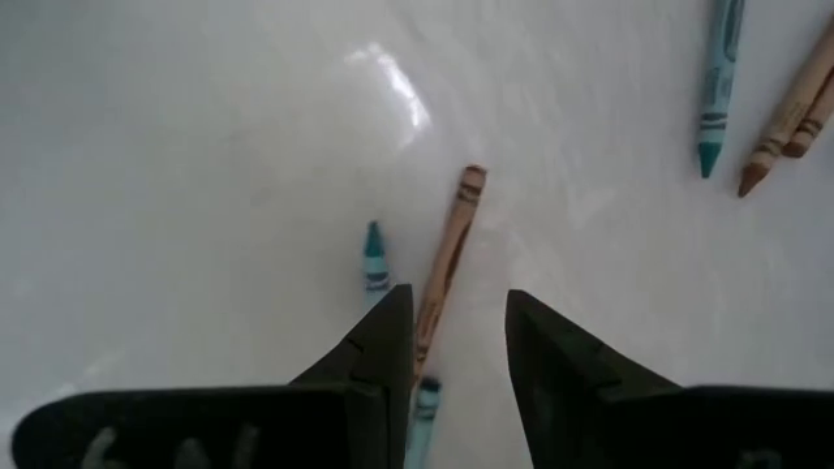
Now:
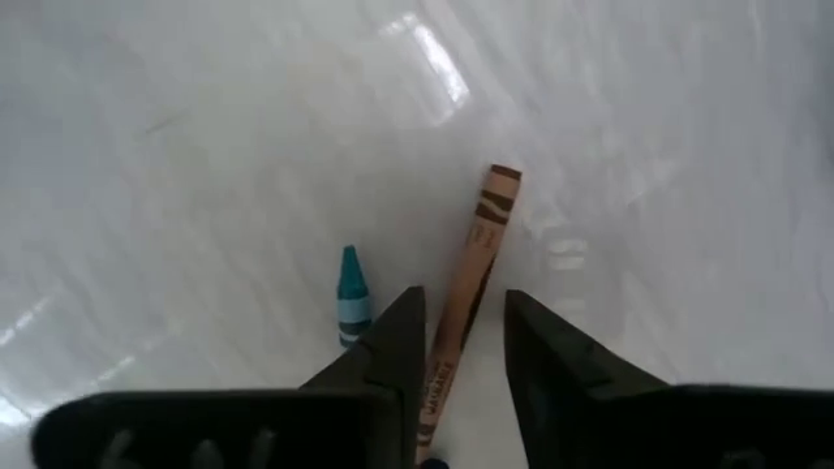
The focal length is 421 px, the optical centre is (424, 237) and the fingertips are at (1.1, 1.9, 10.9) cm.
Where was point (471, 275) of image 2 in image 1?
[452, 234]
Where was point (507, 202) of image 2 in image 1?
[477, 190]
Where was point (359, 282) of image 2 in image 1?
[379, 245]
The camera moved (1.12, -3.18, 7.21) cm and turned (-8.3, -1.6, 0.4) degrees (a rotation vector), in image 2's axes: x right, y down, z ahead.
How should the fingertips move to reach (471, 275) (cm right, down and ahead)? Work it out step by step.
Same point in image 1: (452, 234)
Lens distortion: small
Corrected for the turn = (452, 234) rotated by (8.3, 1.6, -0.4) degrees = (464, 172)
Parallax in y = 172 - 275 = -103 px
Pixels from centre = 172 - 237 = -65 px
Depth = (focal length * move down - pixels from centre * move ahead) / parallax = (421 * (-3.18) - (-65) * 7.21) / (-103) = (-1338.78 - (-468.65)) / (-103) = -870.13 / (-103) = 8.4 cm
Right of the camera = (x - centre x) * depth / focal length = (471 - 424) * 8.4 / 421 = 0.9 cm
Down from the camera = (y - centre y) * depth / focal length = (275 - 237) * 8.4 / 421 = 0.8 cm
From the fingertips = (right, down, depth) - fingertips = (0.9, 0.8, 8.4) - (1.1, 1.9, 10.9) = (-0.2, -1.1, -2.5) cm
If I closed now, would that point be between the fingertips? no
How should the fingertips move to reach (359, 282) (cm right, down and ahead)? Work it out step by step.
Same point in image 1: (379, 245)
Lens distortion: small
Corrected for the turn = (379, 245) rotated by (8.3, 1.6, -0.4) degrees = (390, 184)
Parallax in y = 184 - 282 = -98 px
Pixels from centre = 184 - 237 = -53 px
Depth = (focal length * move down - pixels from centre * move ahead) / parallax = (421 * (-3.18) - (-53) * 7.21) / (-98) = (-1338.78 - (-382.13)) / (-98) = -956.65 / (-98) = 9.8 cm
Right of the camera = (x - centre x) * depth / focal length = (359 - 424) * 9.8 / 421 = -1.5 cm
Down from the camera = (y - centre y) * depth / focal length = (282 - 237) * 9.8 / 421 = 1.0 cm
From the fingertips = (right, down, depth) - fingertips = (-1.5, 1.0, 9.8) - (1.1, 1.9, 10.9) = (-2.6, -0.9, -1.1) cm
If I closed now, would that point be between the fingertips? maybe
